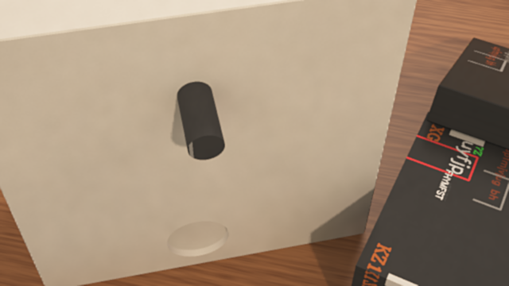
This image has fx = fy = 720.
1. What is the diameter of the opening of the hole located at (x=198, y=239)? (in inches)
1 in.
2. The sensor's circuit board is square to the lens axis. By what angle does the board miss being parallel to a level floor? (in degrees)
40 degrees.
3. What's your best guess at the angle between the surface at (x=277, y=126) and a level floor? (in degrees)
90 degrees.
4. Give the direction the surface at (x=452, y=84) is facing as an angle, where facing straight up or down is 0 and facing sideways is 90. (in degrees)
27 degrees.
